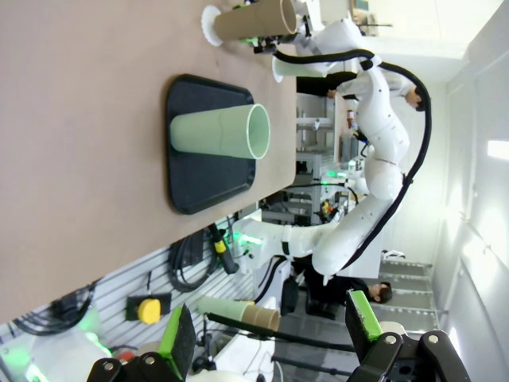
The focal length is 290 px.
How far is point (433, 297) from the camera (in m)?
4.02
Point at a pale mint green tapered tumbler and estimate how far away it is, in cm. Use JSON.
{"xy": [235, 131], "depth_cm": 41.5}
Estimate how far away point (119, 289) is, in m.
0.58
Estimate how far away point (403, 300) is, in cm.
403.6
